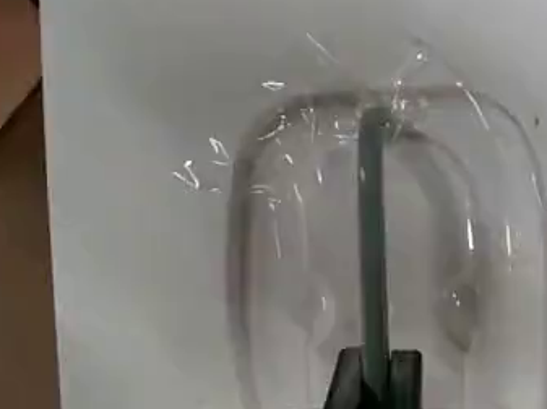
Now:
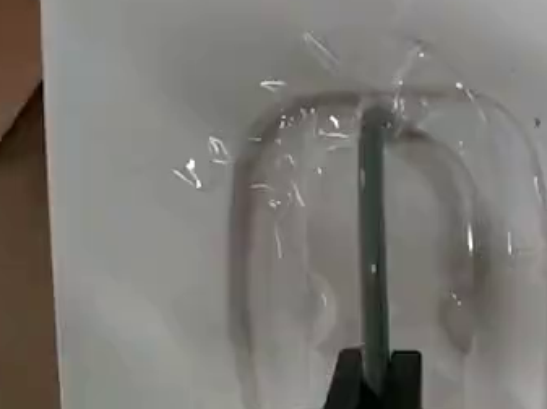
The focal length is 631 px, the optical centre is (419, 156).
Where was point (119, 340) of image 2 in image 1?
[124, 406]
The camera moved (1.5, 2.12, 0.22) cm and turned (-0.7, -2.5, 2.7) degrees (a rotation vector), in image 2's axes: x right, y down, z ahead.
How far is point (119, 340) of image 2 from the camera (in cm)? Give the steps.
In image 1: (124, 406)
Lens distortion: small
With the camera's turn undone = (124, 406) rotated by (0.7, 2.5, -2.7) degrees = (170, 405)
Shift in y = 405 - 340 = 65 px
Pixels from centre = 405 - 156 = 249 px
Depth = (focal length * move down - pixels from centre * move ahead) / shift = (631 * 2.12 - 249 * 0.22) / 65 = (1337.72 - 54.78) / 65 = 1282.94 / 65 = 19.7 cm
